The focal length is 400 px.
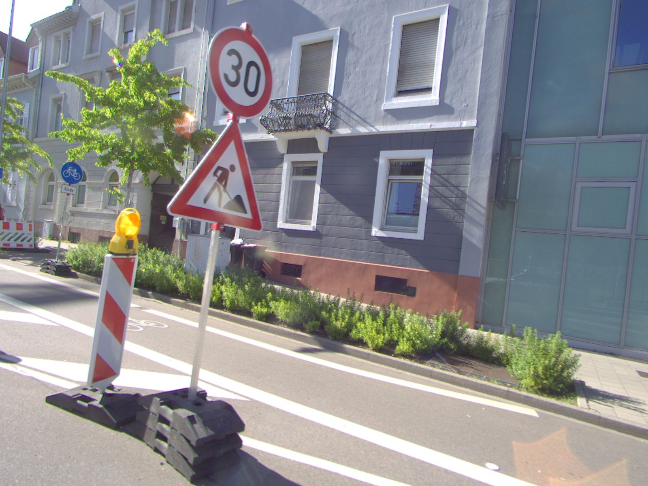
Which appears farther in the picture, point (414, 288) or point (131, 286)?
point (414, 288)

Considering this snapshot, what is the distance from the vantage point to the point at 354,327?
7.19 m

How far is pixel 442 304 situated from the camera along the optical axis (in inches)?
407

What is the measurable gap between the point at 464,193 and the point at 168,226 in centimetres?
1349

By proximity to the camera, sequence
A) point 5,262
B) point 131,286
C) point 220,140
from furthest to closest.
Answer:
point 5,262 > point 131,286 > point 220,140

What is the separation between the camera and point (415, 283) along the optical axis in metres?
10.7

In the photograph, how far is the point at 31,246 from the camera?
14172mm

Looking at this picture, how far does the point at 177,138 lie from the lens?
1094cm

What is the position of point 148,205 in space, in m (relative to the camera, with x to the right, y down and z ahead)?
(-7.71, -1.59, 17.35)

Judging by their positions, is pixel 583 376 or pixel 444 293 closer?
pixel 583 376

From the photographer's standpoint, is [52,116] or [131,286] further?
[52,116]

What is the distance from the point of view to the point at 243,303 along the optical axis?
317 inches

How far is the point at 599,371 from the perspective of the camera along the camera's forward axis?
720 cm

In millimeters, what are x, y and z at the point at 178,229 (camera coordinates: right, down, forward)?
(-5694, -508, 15519)

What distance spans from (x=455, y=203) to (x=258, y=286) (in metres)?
5.38

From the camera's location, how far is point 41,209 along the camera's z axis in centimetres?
2129

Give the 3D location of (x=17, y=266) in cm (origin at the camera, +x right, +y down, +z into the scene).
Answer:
(-868, 63, 1107)

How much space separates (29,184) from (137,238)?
32.8 ft

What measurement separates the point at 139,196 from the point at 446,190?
12845mm

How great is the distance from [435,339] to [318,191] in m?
6.93

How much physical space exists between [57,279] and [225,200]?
924 cm

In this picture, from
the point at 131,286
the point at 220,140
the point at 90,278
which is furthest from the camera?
the point at 90,278

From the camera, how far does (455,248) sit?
33.7 feet
